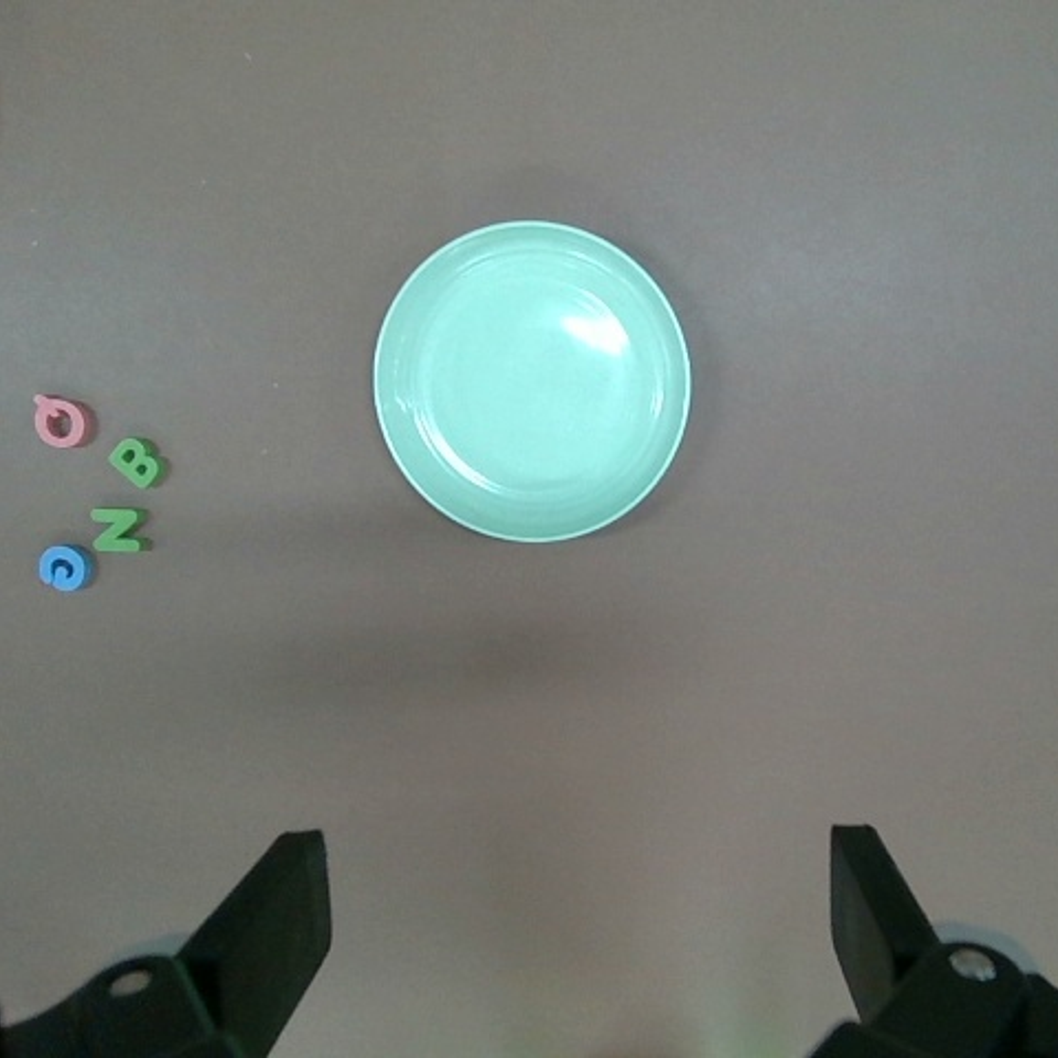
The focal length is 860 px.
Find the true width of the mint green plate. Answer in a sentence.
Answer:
The span of the mint green plate from edge to edge is 196 mm.
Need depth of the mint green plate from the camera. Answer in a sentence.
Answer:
The distance from the camera to the mint green plate is 549 mm.
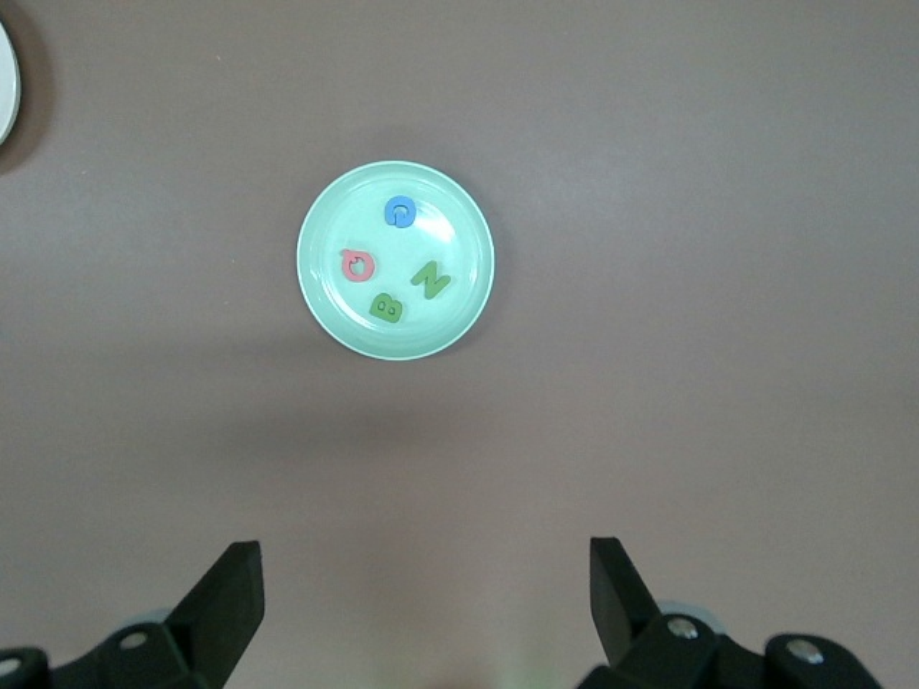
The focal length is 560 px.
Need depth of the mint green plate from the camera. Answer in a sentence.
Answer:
The distance from the camera to the mint green plate is 575 mm.
